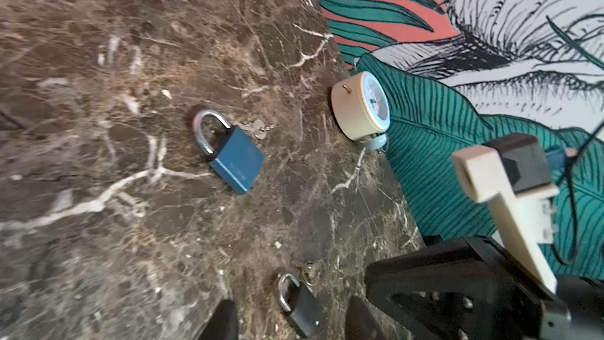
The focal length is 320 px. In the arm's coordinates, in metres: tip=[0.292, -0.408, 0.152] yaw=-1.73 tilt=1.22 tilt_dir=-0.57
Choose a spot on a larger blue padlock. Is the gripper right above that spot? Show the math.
Larger blue padlock: pixel (236, 158)
Spot straight below the gripper: (100, 333)
Gap right in the picture ≈ 0.066 m
Gap up in the picture ≈ 0.119 m
Picture right, in the arm's axes = (cos(yaw), sin(yaw)) = (cos(-1.73), sin(-1.73)) = (-0.159, -0.987)
Picture up, in the arm's axes = (-sin(yaw), cos(yaw)) = (0.987, -0.159)
Move = gap right × picture right + gap up × picture up = 0.066 × (-0.159, -0.987) + 0.119 × (0.987, -0.159) = (0.107, -0.084) m
Target = tip + move = (0.292, -0.408) + (0.107, -0.084) = (0.399, -0.492) m
Distance to move = √(0.107² + (-0.084)²) = 0.136 m
Lined up (within 0.02 m)? 0.136 ≥ 0.02, so no
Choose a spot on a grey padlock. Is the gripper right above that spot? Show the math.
Grey padlock: pixel (299, 311)
Spot straight below the gripper: (100, 333)
Gap right in the picture ≈ 0.154 m
Gap up in the picture ≈ 0.019 m
Picture right, in the arm's axes = (cos(yaw), sin(yaw)) = (cos(-1.73), sin(-1.73)) = (-0.159, -0.987)
Picture up, in the arm's axes = (-sin(yaw), cos(yaw)) = (0.987, -0.159)
Move = gap right × picture right + gap up × picture up = 0.154 × (-0.159, -0.987) + 0.019 × (0.987, -0.159) = (-0.006, -0.155) m
Target = tip + move = (0.292, -0.408) + (-0.006, -0.155) = (0.286, -0.563) m
Distance to move = √((-0.006)² + (-0.155)²) = 0.155 m
Lined up (within 0.02 m)? 0.155 ≥ 0.02, so no
